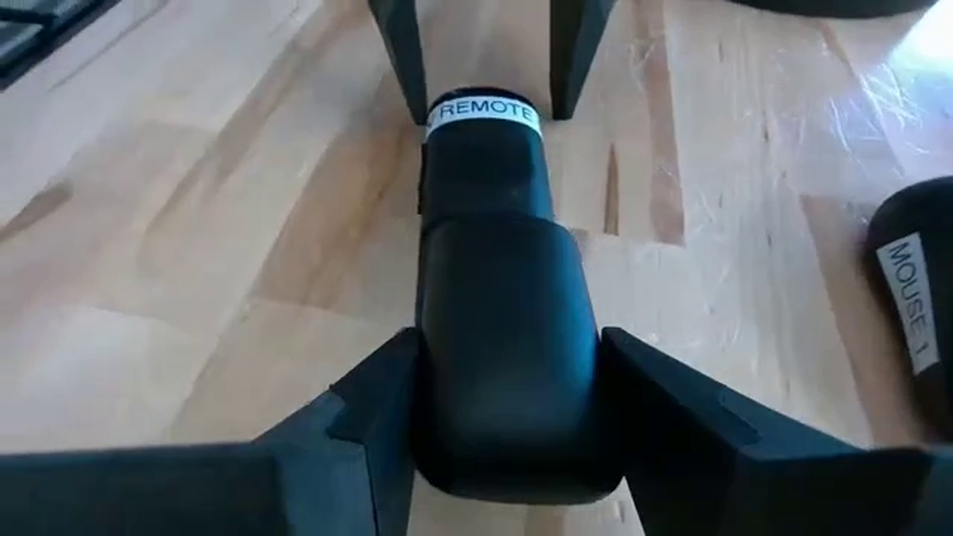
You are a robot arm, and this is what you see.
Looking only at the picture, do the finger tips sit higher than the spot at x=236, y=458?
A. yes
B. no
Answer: A
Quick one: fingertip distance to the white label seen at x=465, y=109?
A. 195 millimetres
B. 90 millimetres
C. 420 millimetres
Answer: B
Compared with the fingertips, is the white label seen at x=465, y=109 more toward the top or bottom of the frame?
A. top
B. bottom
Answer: A
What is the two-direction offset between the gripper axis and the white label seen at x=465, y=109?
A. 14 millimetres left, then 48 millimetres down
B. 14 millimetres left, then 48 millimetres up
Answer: B
